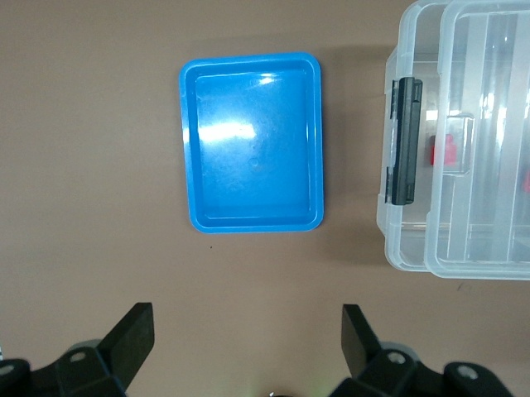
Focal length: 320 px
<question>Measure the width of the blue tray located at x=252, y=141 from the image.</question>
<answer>Roughly 0.262 metres</answer>
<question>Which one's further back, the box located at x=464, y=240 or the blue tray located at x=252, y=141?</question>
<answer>The blue tray</answer>
